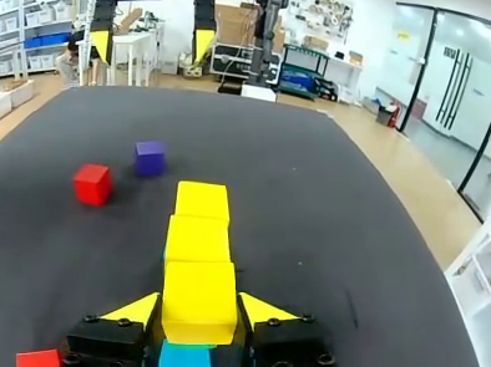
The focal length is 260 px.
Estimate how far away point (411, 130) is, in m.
3.21
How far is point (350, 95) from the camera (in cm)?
376.1
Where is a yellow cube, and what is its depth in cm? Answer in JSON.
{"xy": [198, 296], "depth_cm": 10.0}
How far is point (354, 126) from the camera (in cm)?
299.6
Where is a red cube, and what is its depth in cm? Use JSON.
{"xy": [94, 178], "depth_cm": 24.8}
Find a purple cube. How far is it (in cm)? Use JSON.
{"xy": [148, 153], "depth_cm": 29.7}
